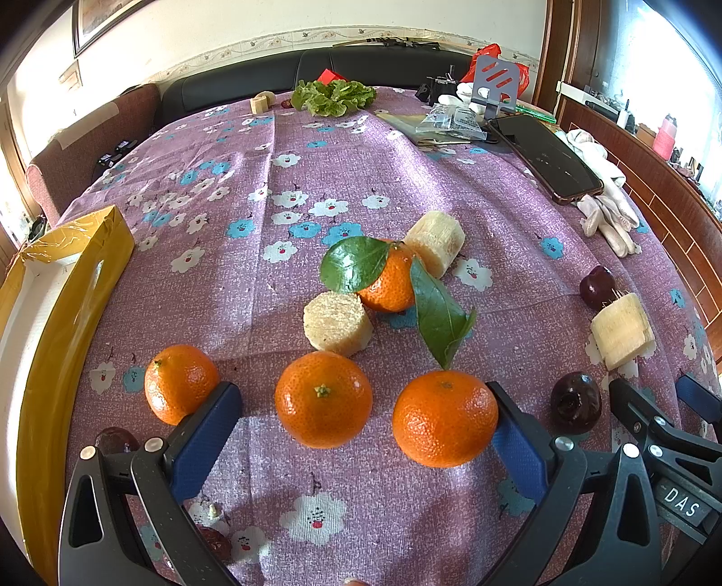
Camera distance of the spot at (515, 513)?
About 7.6 cm

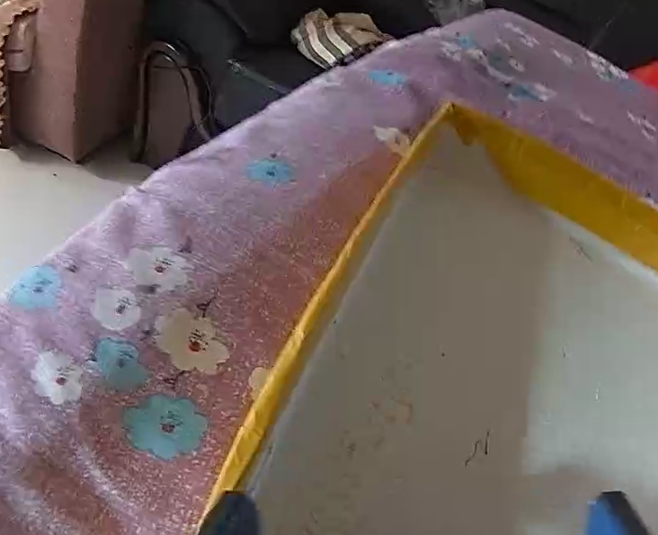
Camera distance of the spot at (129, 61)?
About 127.5 cm

